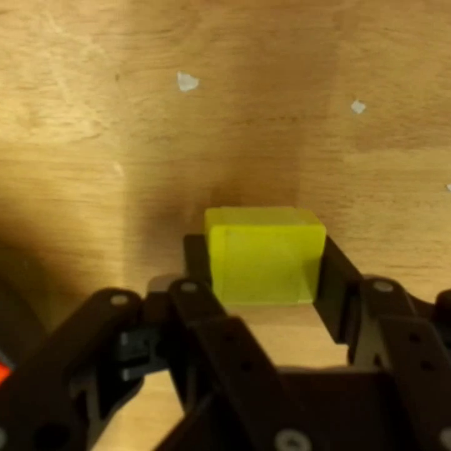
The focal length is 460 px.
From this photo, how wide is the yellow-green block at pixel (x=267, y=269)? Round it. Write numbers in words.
four centimetres
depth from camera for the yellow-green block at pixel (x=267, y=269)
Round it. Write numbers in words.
fifteen centimetres
